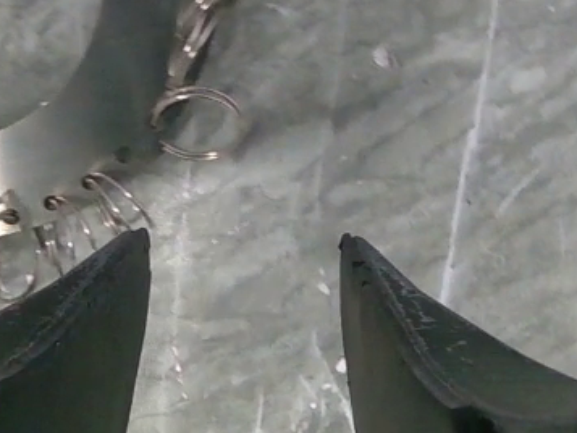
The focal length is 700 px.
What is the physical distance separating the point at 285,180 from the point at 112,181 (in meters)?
0.046

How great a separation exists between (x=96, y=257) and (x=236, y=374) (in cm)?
9.8

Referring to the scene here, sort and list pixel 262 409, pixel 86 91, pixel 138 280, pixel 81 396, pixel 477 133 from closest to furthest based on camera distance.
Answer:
pixel 81 396 → pixel 138 280 → pixel 86 91 → pixel 477 133 → pixel 262 409

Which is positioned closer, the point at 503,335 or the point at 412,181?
the point at 412,181

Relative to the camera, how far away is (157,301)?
199 mm

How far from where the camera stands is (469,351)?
87 millimetres

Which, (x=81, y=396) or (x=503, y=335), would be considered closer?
(x=81, y=396)

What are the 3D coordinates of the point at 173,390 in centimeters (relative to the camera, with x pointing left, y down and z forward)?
(3.5, 5.2, 21.3)

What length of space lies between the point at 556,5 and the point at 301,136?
0.243ft

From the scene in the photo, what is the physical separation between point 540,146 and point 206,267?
9.9 centimetres

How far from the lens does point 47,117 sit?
171 millimetres

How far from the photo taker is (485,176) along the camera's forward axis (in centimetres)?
19.6

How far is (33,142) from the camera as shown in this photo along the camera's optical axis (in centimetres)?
17.3

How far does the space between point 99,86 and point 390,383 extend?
114mm

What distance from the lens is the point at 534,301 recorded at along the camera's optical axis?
218mm

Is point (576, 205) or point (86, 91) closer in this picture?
point (86, 91)

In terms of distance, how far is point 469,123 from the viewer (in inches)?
7.41

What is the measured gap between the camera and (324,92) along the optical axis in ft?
0.586

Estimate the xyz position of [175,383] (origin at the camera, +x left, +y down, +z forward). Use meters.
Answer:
(0.034, 0.050, 0.212)

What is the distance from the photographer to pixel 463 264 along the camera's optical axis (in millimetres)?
208

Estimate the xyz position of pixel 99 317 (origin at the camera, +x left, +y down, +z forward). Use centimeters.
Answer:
(2.9, 1.5, 10.6)

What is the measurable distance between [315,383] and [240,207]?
0.065m

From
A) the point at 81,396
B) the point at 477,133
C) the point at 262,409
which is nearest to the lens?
the point at 81,396
